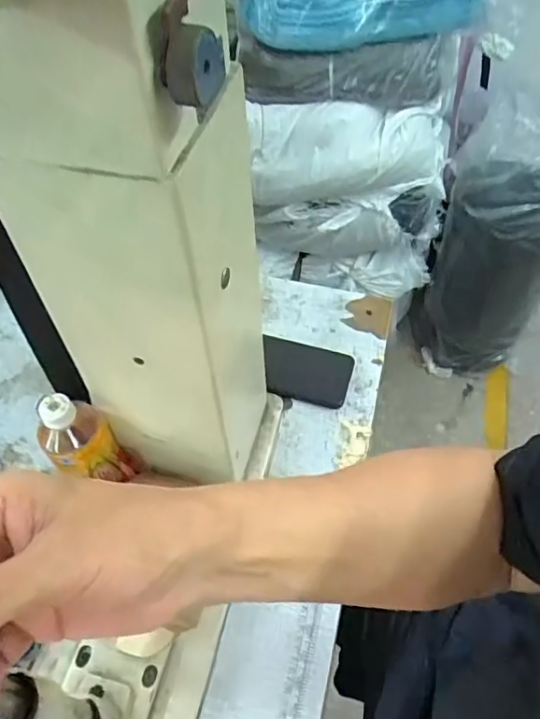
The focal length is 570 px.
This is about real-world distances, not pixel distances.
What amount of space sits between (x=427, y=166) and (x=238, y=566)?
3.686ft

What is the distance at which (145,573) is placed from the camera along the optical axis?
0.750ft

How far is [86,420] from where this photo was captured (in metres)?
0.61

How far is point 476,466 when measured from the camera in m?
0.36

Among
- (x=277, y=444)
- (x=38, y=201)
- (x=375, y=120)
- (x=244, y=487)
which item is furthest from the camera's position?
(x=375, y=120)

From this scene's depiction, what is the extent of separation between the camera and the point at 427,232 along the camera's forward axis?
1.35 metres

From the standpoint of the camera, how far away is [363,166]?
1201mm

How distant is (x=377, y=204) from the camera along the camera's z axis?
1266 millimetres

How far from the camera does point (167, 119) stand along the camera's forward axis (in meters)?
0.31

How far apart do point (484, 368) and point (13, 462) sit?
1.30 m

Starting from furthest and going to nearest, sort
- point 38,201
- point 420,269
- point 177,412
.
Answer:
point 420,269
point 177,412
point 38,201

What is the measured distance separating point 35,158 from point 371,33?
83.0 centimetres

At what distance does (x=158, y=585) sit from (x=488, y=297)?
4.263ft

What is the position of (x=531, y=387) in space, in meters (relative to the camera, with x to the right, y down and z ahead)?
(0.707, 0.075, 1.547)

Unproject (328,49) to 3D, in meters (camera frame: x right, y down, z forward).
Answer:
(0.108, -0.574, 1.056)

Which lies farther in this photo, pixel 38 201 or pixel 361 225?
pixel 361 225

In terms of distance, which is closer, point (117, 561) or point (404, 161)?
point (117, 561)

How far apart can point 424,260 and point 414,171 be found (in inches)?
11.39

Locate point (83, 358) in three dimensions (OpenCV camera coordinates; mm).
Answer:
(-167, -1, 513)

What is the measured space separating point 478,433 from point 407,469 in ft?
4.16

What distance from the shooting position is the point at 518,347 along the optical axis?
5.196ft

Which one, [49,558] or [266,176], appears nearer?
[49,558]

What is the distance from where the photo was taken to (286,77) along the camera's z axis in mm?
1155
